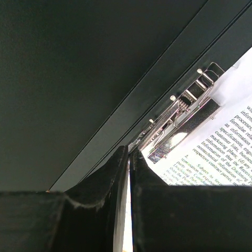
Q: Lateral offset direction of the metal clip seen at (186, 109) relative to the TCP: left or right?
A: right
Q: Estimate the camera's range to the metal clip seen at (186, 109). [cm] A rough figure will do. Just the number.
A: 16
